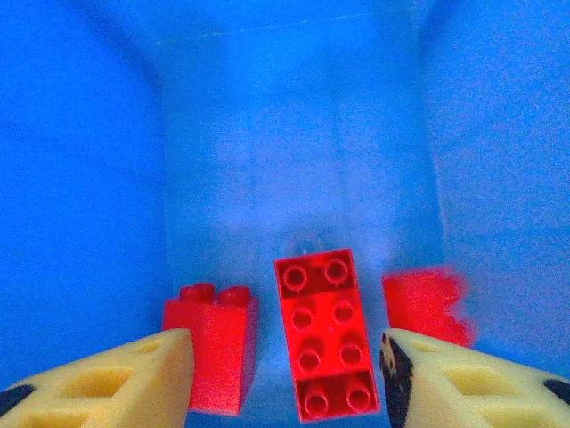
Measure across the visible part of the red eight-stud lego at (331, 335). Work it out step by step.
True size ≈ 3.1 cm
Opposite edges: (287, 343), (366, 329)
Apparent size = √((366 − 287)² + (343 − 329)²) = 80 px
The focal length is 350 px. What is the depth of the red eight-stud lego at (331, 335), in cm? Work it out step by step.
Distance = focal length × true size / apparent size = 350 × 3.1 / 80 = 13.6 cm
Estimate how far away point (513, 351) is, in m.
0.110
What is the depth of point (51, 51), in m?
0.098
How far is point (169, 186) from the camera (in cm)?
16.6
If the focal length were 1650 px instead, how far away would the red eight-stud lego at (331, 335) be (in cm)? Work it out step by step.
Distance = focal length × true size / apparent size = 1650 × 3.1 / 80 = 63.9 cm
